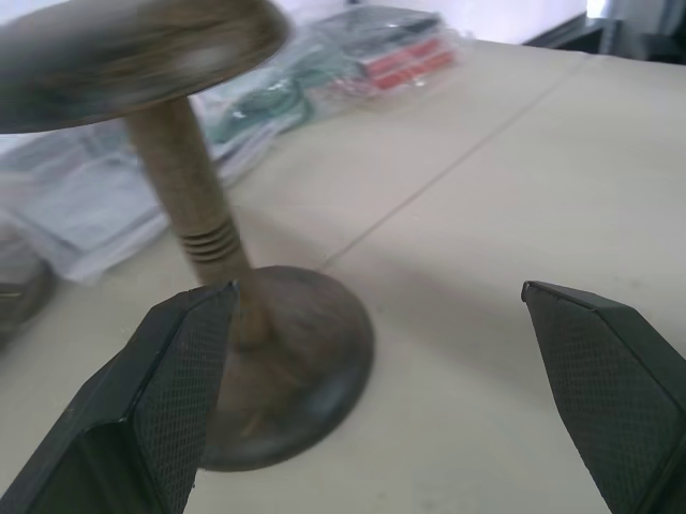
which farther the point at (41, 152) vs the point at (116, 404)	point at (41, 152)
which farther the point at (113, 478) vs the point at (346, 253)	point at (346, 253)
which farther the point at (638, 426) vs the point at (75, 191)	point at (75, 191)
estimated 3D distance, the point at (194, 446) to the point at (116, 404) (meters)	0.020
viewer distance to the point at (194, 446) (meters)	0.072
